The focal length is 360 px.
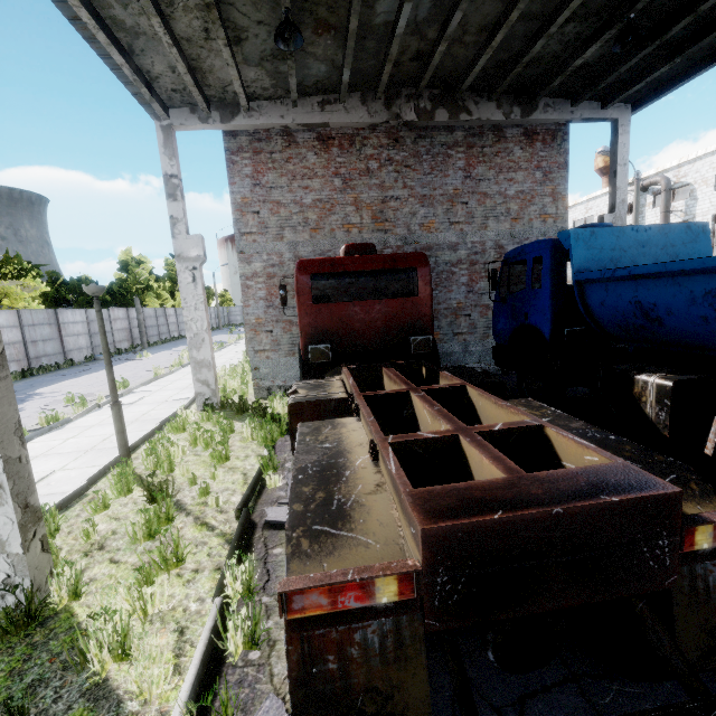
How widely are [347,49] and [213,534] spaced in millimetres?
9465

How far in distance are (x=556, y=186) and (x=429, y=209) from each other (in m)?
4.29

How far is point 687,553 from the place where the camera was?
195 centimetres

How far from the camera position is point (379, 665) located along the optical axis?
1788mm

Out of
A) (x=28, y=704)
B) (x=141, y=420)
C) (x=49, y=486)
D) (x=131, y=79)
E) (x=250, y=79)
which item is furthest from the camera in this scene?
(x=141, y=420)

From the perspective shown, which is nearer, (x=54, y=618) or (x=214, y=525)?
(x=54, y=618)

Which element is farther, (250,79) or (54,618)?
(250,79)

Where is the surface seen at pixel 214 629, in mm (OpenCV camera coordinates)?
(-1220, 2303, 3039)

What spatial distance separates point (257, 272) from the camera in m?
10.8

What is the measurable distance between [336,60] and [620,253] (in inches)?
297

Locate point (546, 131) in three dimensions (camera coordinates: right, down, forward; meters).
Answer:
(5.90, -7.09, 11.21)

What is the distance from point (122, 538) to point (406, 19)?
398 inches

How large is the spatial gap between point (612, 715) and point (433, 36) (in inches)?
438

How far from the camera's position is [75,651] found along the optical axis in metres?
3.04

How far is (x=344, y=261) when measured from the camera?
7301 millimetres

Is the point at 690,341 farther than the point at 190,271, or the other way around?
the point at 190,271

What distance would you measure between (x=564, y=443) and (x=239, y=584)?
3.21 m

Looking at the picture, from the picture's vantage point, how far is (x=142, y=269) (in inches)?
1609

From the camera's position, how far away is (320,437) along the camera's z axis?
11.7 ft

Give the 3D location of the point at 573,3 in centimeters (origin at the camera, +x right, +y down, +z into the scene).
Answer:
(412, -678, 686)

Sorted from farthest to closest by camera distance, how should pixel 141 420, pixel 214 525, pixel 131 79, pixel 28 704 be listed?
pixel 141 420 > pixel 131 79 > pixel 214 525 > pixel 28 704

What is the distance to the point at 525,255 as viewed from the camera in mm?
7691

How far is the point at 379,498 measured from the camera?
7.83ft
